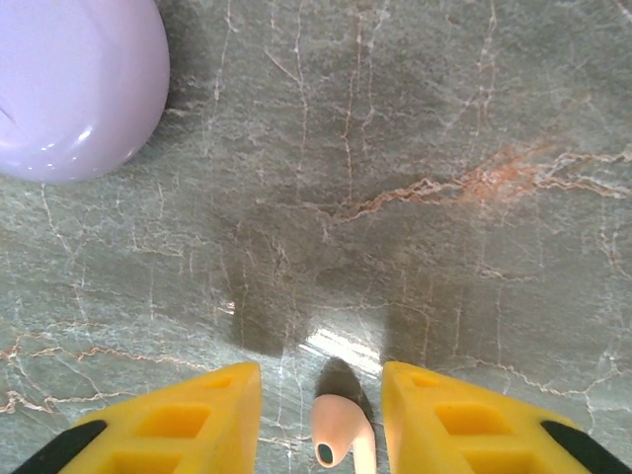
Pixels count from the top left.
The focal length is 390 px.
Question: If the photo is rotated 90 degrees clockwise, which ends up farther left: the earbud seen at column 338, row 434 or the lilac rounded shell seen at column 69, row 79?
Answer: the earbud

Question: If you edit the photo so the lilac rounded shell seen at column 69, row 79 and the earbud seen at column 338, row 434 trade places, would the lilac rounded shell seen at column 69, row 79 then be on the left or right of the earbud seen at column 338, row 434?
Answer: right

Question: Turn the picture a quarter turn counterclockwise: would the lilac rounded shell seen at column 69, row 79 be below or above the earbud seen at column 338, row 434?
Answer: below

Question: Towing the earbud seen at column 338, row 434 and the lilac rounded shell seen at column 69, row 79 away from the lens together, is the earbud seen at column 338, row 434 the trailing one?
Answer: no

